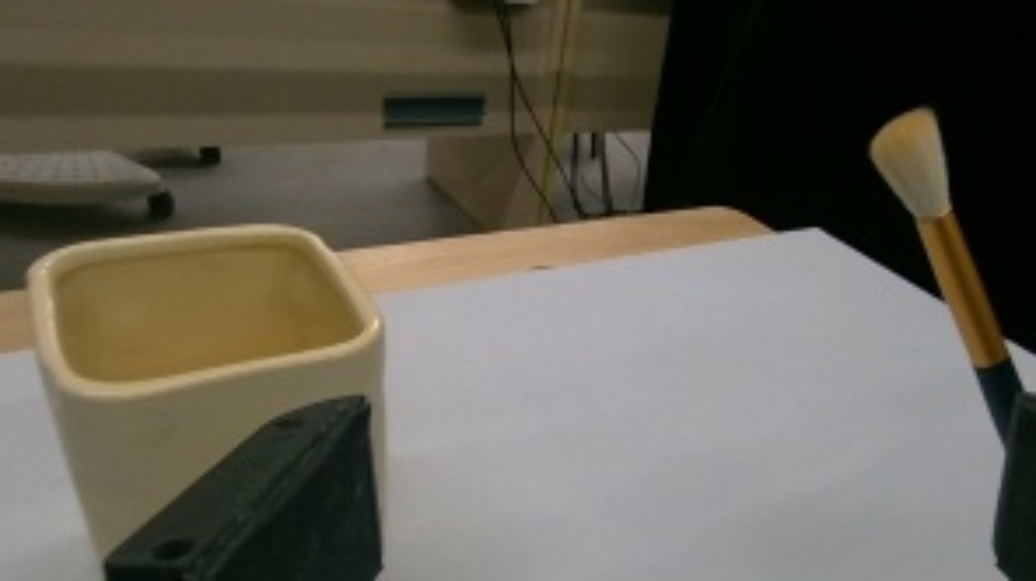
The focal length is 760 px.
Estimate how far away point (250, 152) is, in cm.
206.7
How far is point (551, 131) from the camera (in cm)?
168.1
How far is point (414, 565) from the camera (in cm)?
28.6
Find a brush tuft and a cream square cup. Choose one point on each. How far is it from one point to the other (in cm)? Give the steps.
Brush tuft: pixel (904, 141), depth ≈ 13.1 cm
Cream square cup: pixel (204, 327), depth ≈ 25.6 cm
Gap across the image ≈ 18.9 cm
Depth gap = 25.6 - 13.1 = 12.5 cm
Distance = √(gap across the image² + depth gap²) = √(18.9² + 12.5²) = 22.7 cm
